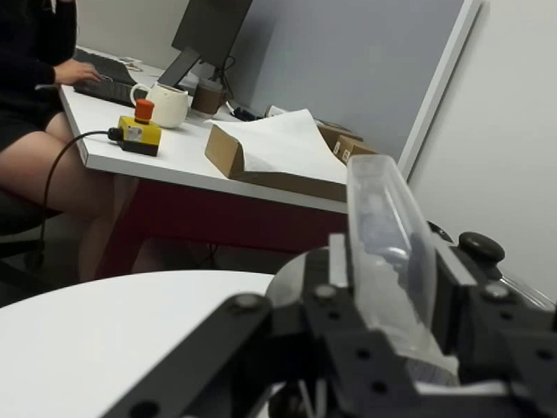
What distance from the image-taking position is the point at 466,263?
14.5 centimetres

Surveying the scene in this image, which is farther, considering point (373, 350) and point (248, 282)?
point (248, 282)

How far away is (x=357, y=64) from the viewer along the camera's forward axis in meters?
1.52

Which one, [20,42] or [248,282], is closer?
[248,282]

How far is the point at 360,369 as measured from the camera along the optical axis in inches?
3.72

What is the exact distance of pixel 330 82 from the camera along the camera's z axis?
1.62m

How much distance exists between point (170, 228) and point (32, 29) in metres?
0.69

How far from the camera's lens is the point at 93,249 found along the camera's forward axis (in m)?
1.18

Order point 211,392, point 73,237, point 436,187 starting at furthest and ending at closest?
point 73,237 > point 436,187 > point 211,392

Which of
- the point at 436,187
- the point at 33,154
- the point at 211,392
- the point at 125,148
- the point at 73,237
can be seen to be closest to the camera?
the point at 211,392

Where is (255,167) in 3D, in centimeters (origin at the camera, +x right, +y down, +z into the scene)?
(-4.4, -8.0, 99.3)

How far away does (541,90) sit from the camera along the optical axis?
41.48 inches

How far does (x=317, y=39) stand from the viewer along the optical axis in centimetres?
173.2

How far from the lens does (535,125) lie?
1.05 m

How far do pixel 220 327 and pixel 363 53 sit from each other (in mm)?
1504

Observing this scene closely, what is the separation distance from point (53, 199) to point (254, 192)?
0.44 meters

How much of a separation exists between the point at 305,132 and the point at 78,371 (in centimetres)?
87.7

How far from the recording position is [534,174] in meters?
1.03

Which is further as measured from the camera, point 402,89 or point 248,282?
point 402,89

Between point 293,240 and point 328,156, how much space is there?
0.21 metres

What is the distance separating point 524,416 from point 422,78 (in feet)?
4.26

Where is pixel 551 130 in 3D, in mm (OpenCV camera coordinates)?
(542, -156, 1021)

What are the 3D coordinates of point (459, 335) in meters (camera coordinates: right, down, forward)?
(0.048, 0.033, 0.135)
